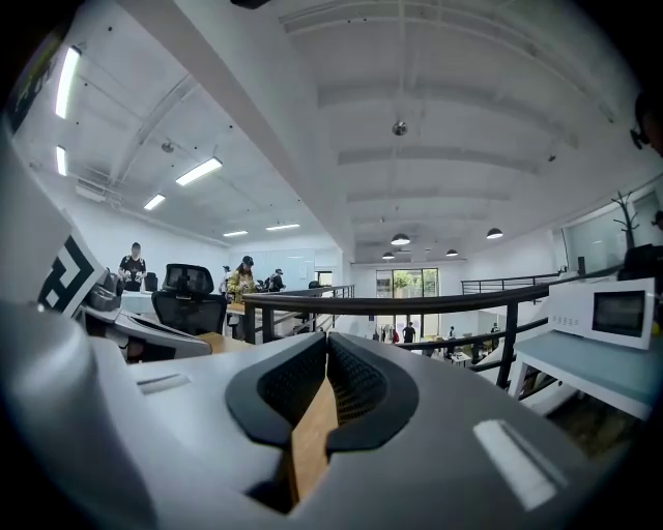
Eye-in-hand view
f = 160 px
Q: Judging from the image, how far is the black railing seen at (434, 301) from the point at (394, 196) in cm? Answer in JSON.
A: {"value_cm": 450}
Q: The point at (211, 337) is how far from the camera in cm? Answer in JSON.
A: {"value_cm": 75}
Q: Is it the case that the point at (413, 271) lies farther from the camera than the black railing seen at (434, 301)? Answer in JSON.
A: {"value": true}
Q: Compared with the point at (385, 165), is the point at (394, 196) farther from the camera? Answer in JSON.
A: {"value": true}
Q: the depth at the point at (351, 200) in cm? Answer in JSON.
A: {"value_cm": 468}
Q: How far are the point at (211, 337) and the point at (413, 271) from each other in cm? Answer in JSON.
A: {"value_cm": 703}
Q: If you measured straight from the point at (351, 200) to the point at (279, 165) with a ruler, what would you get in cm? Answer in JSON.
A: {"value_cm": 366}
